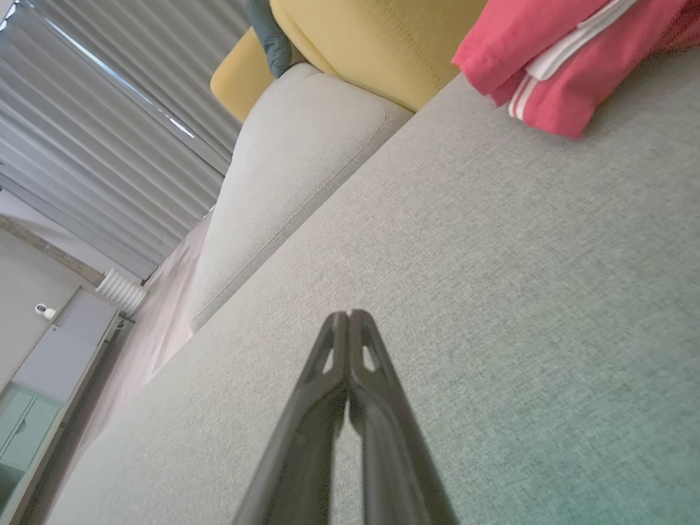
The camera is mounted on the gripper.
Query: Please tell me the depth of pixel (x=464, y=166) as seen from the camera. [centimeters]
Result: Approximately 25.5 centimeters.
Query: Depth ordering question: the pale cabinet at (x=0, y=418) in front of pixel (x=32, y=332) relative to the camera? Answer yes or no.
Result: yes
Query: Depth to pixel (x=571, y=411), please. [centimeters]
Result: Looks like 12.9 centimeters.
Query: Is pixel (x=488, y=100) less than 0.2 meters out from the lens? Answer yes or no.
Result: no
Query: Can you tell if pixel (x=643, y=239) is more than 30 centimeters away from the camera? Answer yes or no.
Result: no
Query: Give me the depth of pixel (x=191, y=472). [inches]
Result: It's roughly 10.2 inches from the lens.
